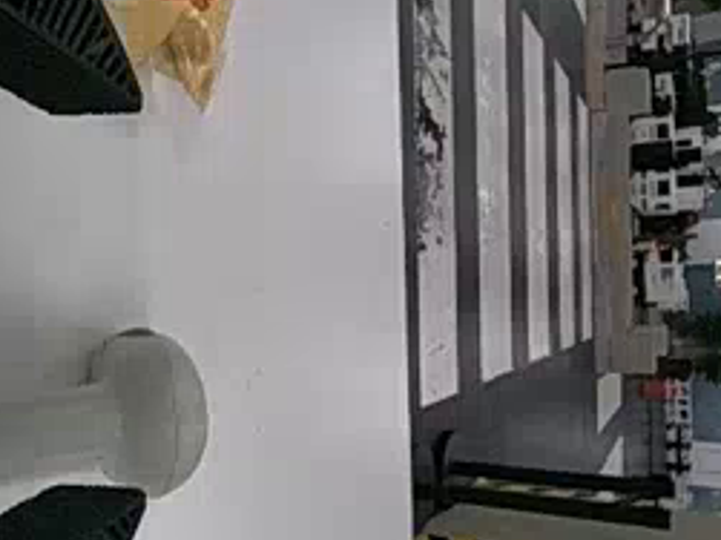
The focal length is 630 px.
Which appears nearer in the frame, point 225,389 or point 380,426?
point 225,389

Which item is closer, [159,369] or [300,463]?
[159,369]

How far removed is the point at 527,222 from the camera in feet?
12.884

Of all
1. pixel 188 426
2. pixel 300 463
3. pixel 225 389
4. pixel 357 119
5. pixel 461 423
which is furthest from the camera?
pixel 461 423

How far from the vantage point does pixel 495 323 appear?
3311 millimetres

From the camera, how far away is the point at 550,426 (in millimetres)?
4335

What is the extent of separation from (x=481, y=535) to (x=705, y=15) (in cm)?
1392.5

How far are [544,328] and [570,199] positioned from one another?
1.381 m

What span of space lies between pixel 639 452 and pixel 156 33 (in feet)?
36.146

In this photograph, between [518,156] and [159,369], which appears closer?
[159,369]

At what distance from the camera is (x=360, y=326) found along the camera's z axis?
50.8 cm

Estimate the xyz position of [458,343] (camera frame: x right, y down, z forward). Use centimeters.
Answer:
(44.3, 33.4, 281.1)

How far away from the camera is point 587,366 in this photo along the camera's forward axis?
569.6cm

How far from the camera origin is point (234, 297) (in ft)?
1.239

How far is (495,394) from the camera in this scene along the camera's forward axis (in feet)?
10.763

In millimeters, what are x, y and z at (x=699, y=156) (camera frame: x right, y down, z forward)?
(4753, -1590, 8650)

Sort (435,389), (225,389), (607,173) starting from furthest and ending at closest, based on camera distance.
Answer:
(607,173) → (435,389) → (225,389)

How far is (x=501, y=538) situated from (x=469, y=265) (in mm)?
1249

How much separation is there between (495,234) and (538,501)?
63.85 inches

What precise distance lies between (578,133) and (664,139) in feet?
11.524

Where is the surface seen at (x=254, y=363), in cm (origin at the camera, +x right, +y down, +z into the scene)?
(-6.6, 5.9, 39.1)

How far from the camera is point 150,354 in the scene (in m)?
0.245

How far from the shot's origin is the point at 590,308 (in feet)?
19.204
